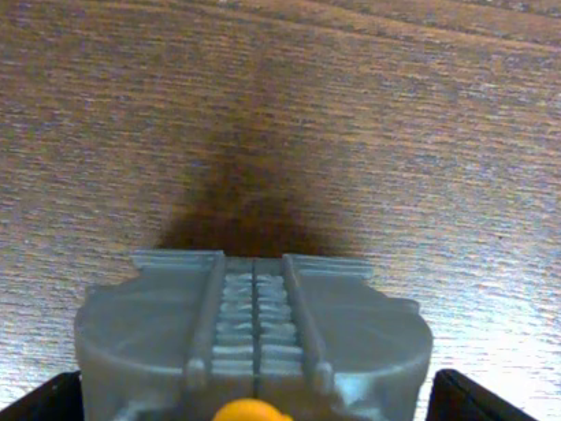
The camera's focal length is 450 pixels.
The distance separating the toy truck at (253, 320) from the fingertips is one inch.
